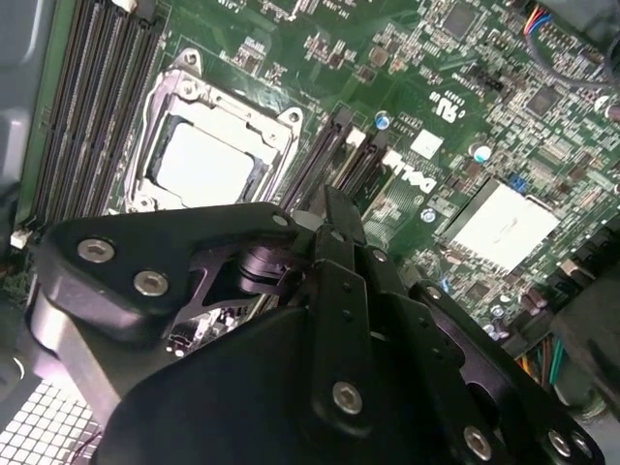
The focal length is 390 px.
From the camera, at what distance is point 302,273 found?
4.72 inches

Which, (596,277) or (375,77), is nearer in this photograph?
(375,77)

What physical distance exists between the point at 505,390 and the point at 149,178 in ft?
0.62

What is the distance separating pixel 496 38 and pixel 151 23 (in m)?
0.15

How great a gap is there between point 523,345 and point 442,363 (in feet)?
0.63

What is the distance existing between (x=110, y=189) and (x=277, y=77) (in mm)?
114

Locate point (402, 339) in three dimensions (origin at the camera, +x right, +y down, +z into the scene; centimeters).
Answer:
(2.2, 2.6, 9.2)

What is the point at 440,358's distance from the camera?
0.09 meters

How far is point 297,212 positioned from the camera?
0.14m

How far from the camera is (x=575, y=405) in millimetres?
203

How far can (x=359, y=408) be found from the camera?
2.54 inches

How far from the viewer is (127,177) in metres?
0.21

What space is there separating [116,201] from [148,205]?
0.84 inches

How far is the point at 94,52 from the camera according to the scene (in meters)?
0.18

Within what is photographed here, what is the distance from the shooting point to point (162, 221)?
9.1 cm

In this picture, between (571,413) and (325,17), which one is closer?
(325,17)

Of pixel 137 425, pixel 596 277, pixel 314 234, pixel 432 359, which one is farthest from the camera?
pixel 596 277

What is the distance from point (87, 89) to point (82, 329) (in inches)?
6.45

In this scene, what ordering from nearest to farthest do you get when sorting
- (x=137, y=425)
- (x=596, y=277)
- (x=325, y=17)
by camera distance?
(x=137, y=425)
(x=325, y=17)
(x=596, y=277)

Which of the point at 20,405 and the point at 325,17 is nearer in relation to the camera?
the point at 325,17

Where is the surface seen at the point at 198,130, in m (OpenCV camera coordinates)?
(-0.055, -0.050, 0.192)

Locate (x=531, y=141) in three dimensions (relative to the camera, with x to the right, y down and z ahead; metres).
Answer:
(0.115, -0.045, 0.197)

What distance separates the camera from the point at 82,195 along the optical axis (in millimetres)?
217
